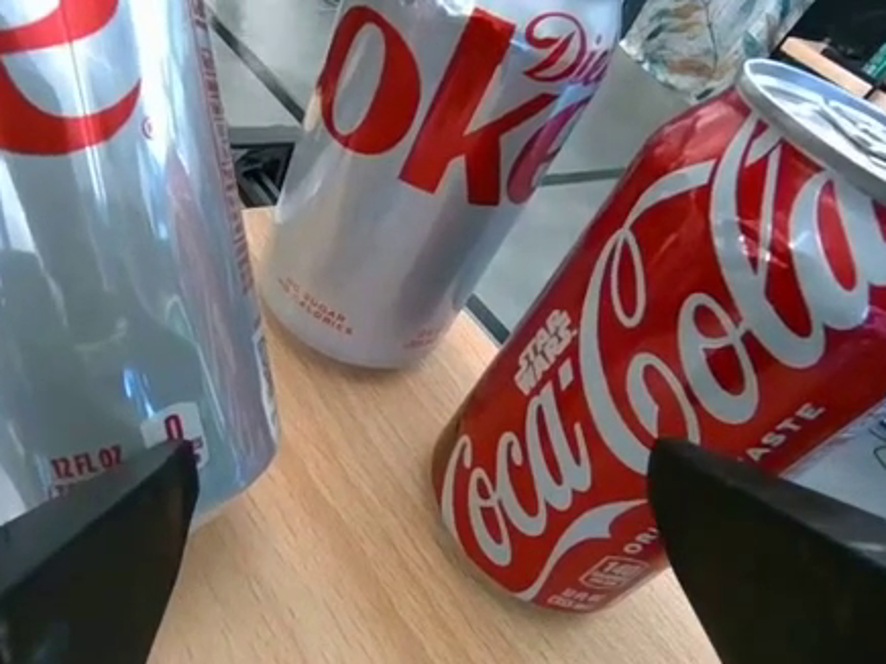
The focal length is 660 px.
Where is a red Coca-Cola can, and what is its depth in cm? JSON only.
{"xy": [781, 282], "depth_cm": 10.0}
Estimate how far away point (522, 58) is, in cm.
13.5
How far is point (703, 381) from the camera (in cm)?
11.3
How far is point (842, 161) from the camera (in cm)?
9.4
